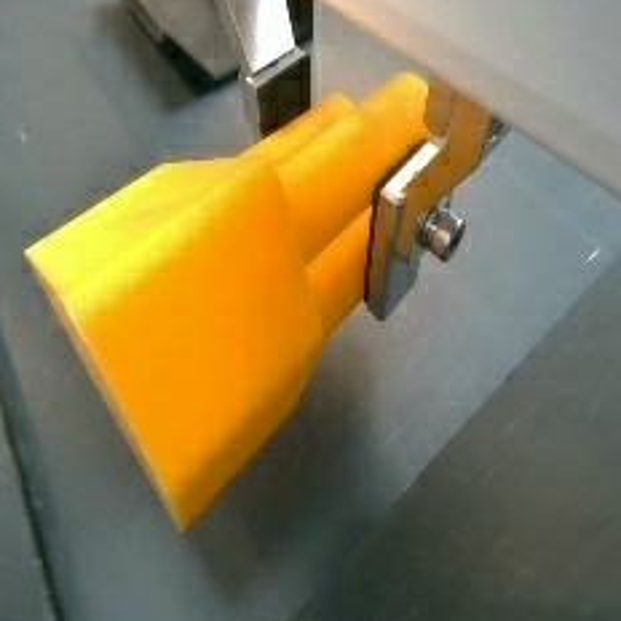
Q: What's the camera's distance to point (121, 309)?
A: 8.2 centimetres.
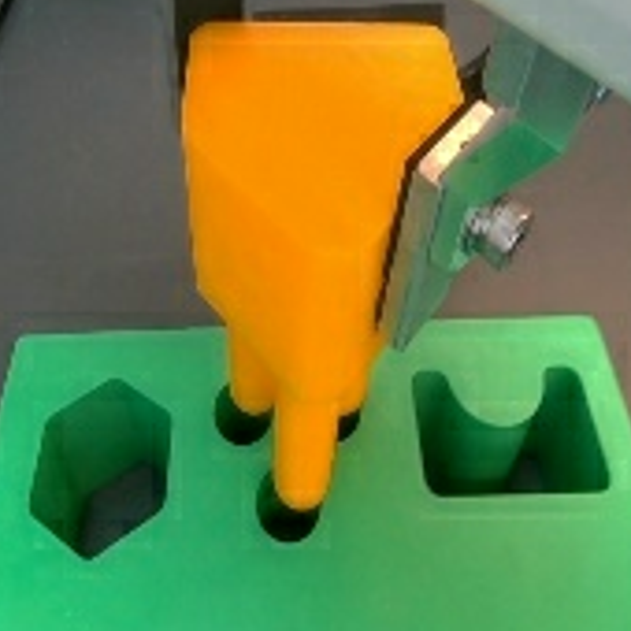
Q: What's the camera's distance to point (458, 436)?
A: 22.3 centimetres.
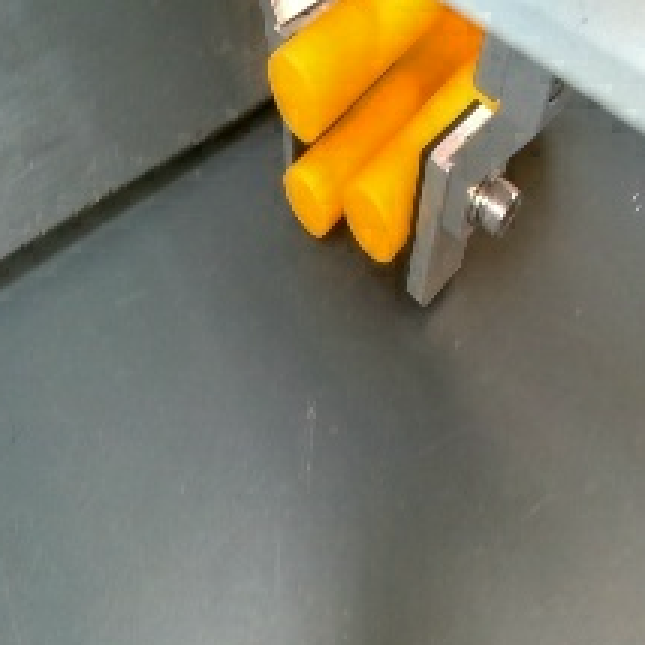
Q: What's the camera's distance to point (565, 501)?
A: 11.4 centimetres.
